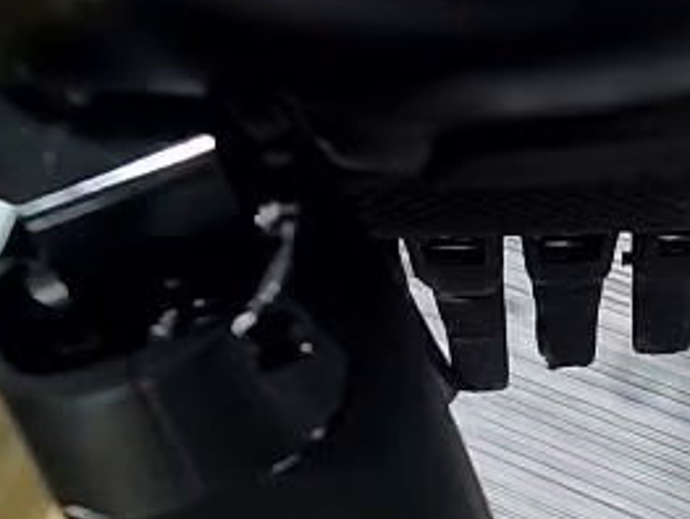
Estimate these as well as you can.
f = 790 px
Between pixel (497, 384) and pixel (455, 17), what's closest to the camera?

pixel (455, 17)

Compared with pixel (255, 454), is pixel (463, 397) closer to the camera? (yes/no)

no

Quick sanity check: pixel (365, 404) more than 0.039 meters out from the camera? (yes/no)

yes

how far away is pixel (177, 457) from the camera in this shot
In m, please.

~0.059 meters

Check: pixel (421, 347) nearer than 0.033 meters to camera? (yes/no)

no

